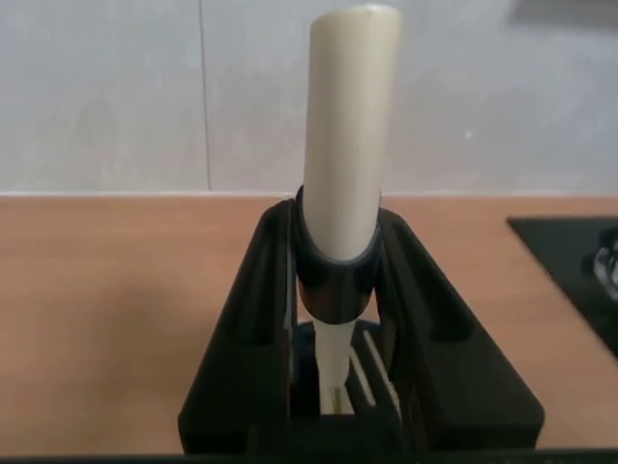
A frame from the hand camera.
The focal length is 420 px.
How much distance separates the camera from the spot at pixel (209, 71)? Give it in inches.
23.1 in.

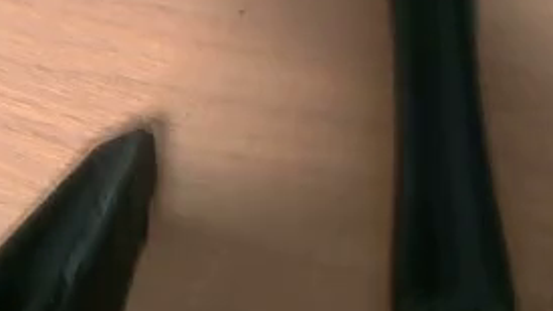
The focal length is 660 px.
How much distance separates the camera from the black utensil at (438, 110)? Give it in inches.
5.0 in.

